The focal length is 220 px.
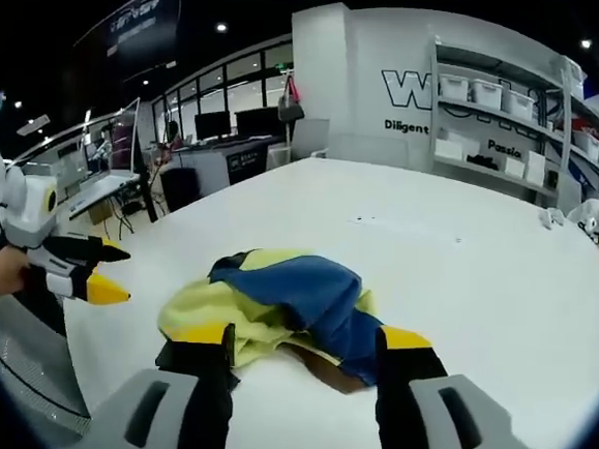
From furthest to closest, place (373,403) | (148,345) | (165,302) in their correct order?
(165,302)
(148,345)
(373,403)

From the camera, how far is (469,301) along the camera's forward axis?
0.761 feet

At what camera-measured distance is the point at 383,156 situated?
1033 mm

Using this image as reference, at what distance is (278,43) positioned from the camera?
2722 millimetres

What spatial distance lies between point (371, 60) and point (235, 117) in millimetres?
2838

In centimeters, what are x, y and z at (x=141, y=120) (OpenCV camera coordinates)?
(-455.5, -301.9, 452.4)

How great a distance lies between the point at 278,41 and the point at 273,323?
157.61 inches

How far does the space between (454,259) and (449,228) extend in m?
0.128

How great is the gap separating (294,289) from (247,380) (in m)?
0.109

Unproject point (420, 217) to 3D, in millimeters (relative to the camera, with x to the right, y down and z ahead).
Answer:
(292, -17, 470)

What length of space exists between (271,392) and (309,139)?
234.3cm

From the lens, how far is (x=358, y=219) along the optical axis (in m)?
0.469

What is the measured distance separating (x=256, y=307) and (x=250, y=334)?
35mm

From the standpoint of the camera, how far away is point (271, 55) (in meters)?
2.907

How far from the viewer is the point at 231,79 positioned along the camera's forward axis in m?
3.490

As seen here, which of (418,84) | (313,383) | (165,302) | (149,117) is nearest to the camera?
(313,383)

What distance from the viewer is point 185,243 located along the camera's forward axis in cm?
41.3

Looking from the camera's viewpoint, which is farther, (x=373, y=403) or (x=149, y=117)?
(x=149, y=117)

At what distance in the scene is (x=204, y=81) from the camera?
3.799 m

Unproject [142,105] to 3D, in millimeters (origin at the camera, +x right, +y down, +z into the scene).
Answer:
(-4533, -3473, 4361)

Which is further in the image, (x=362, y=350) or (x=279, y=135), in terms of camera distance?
(x=279, y=135)

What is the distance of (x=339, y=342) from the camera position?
0.186 m
